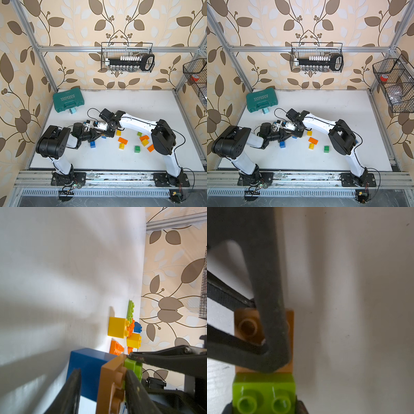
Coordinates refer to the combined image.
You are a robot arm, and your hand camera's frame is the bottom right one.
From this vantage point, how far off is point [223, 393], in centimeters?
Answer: I'd say 13.1cm.
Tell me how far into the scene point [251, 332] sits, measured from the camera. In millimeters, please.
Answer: Roughly 81mm from the viewpoint.
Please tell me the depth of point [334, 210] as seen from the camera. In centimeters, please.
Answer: Looks like 13.8cm.
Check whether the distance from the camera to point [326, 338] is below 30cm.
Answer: Yes.
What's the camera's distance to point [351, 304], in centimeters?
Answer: The camera is 15.4cm from point [351, 304].
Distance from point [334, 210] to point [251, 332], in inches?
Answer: About 4.1in, straight-line.
